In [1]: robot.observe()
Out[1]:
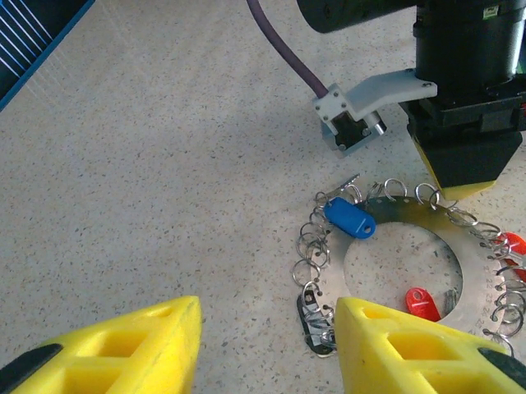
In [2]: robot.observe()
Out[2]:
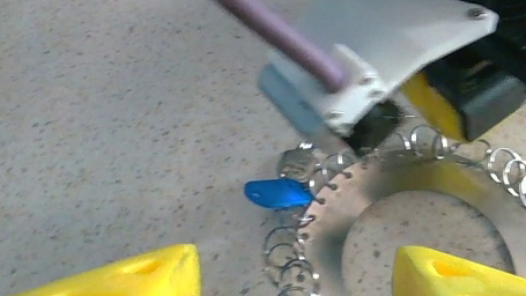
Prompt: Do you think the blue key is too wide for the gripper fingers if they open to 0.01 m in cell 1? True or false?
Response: True

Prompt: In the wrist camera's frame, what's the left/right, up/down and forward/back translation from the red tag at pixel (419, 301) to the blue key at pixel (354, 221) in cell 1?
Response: Left by 0.040 m, up by 0.058 m, forward by 0.034 m

